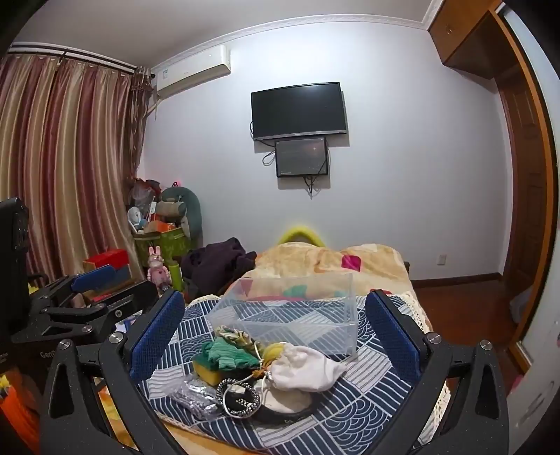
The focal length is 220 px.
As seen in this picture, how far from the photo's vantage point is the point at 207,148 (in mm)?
1791

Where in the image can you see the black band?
(279, 417)

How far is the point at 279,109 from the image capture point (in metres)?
1.49

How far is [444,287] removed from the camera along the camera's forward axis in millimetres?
1482

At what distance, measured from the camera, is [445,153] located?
4.163ft

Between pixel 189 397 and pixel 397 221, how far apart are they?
1731 mm

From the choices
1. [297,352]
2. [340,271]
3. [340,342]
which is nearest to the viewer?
[297,352]

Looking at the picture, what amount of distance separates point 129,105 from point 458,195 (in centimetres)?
325.7

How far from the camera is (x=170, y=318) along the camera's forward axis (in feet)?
0.31

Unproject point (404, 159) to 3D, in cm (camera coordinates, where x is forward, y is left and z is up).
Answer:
(139.2, -102.1, 57.2)

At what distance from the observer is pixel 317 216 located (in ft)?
5.53

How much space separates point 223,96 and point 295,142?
0.84 m

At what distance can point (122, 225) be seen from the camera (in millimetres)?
1586

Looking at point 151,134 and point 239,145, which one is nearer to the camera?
point 239,145

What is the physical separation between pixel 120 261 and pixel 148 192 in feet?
3.40

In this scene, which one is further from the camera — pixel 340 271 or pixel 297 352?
pixel 340 271

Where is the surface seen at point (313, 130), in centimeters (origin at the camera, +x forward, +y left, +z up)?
(146.8, -29.5, 76.3)

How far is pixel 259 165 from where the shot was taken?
1710 mm
